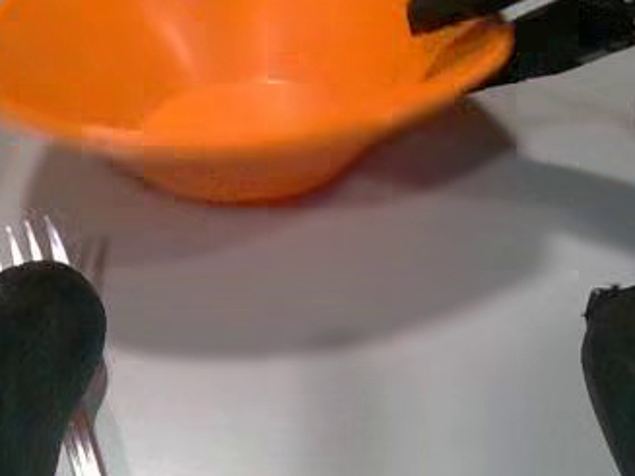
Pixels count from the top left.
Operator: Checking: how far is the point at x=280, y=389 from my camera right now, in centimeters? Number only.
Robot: 23.6
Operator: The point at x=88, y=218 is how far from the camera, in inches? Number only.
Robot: 11.8
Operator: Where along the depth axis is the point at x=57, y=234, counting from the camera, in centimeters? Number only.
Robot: 29.5
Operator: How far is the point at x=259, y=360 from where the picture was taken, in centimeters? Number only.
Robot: 24.5
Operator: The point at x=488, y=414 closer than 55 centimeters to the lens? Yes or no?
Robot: Yes
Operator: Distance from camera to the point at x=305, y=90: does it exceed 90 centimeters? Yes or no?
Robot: No
